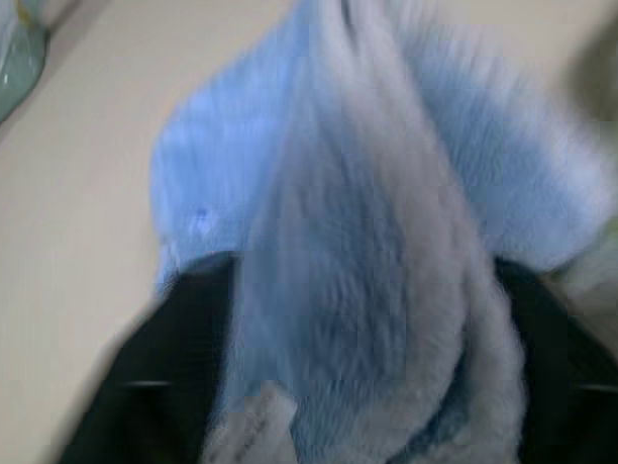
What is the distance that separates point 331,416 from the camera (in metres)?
0.080

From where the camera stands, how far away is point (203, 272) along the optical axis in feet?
0.272

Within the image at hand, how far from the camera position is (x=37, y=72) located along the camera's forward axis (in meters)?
0.390

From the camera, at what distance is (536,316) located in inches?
2.66

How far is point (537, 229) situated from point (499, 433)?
0.043m

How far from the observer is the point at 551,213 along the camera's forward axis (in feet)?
0.279

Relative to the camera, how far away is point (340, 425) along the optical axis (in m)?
0.078

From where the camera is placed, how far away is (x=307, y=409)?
83 mm

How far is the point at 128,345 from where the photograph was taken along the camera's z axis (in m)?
0.070

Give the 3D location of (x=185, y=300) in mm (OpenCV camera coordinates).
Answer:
(-24, 13, 77)

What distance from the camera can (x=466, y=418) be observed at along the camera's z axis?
0.218ft

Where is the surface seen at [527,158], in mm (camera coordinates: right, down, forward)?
(48, -16, 87)

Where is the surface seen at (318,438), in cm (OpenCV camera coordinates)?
(0.2, 4.2, 8.0)
